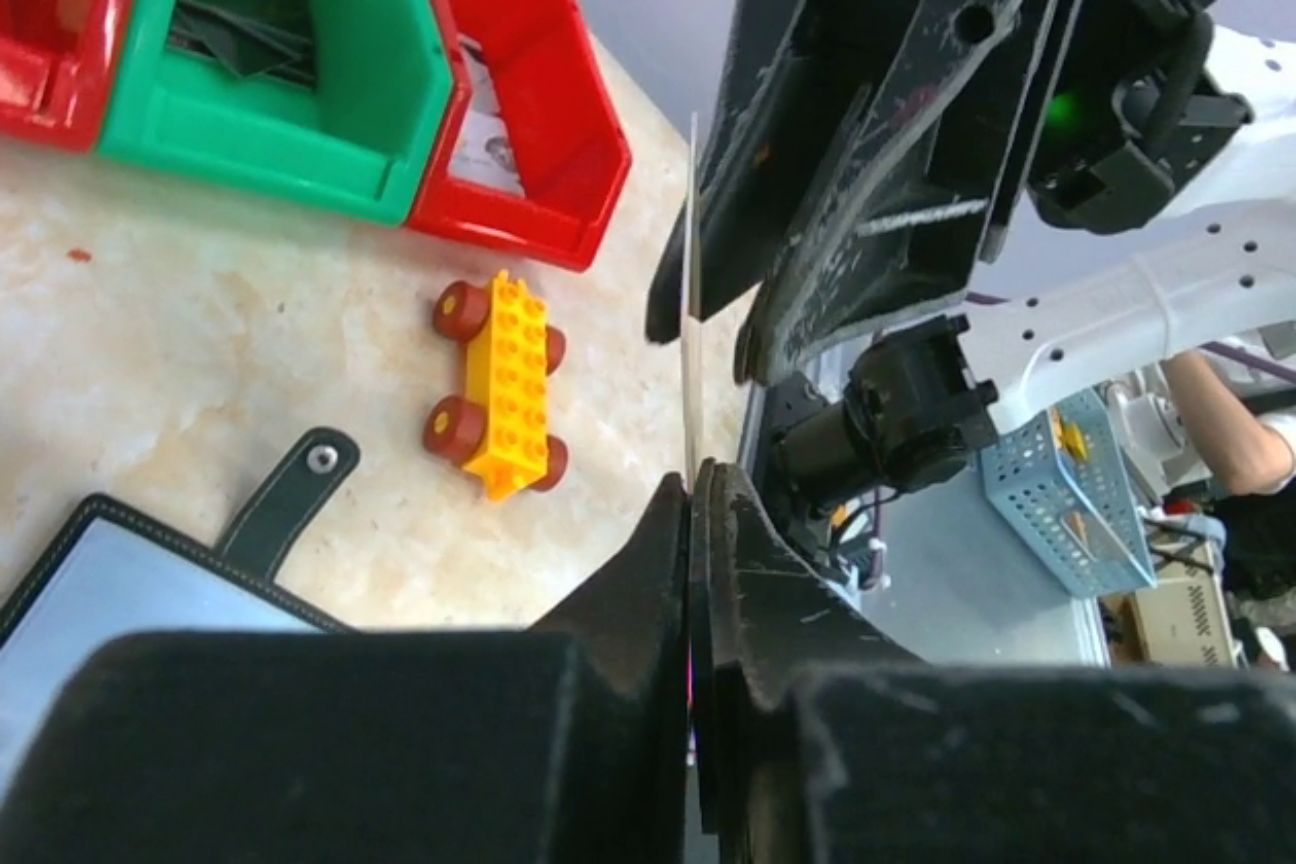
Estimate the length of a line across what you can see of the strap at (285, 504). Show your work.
Actual size ≈ 5.4 cm
Edge pixels: (239, 568), (339, 432)
Apparent size = √((339 − 239)² + (568 − 432)²) = 169 px
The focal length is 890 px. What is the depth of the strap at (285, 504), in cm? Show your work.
Depth = focal length × actual size ÷ apparent size = 890 × 5.4 ÷ 169 = 28.4 cm
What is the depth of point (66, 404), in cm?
27.9
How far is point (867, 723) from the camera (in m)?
0.036
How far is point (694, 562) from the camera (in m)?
0.107
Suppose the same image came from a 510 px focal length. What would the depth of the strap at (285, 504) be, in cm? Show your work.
Depth = focal length × actual size ÷ apparent size = 510 × 5.4 ÷ 169 = 16.3 cm
